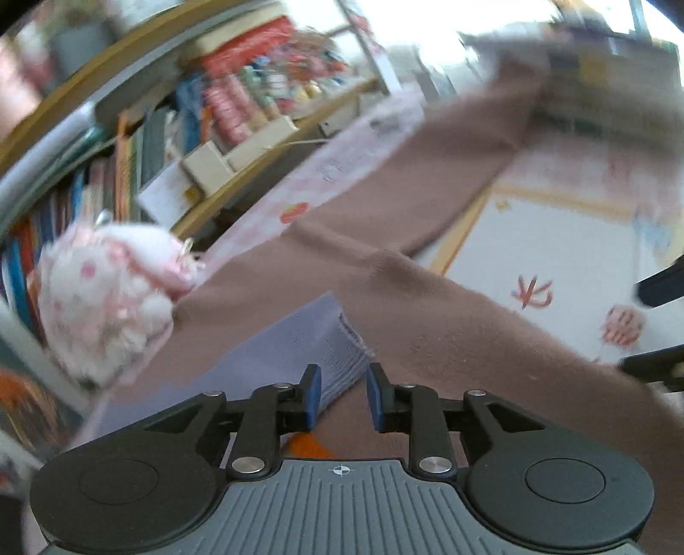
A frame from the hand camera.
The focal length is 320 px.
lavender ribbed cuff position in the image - 307,341
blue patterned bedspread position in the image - Blue patterned bedspread not found.
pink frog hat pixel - Not in the image.
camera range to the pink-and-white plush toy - 0.28 m.
